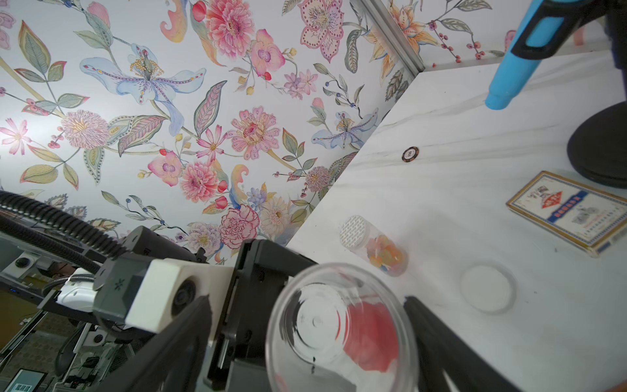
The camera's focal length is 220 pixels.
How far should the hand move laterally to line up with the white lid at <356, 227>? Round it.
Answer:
right: 8 cm
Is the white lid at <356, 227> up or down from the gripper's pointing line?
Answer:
down
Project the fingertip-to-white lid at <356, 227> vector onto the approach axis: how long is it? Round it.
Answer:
23 cm
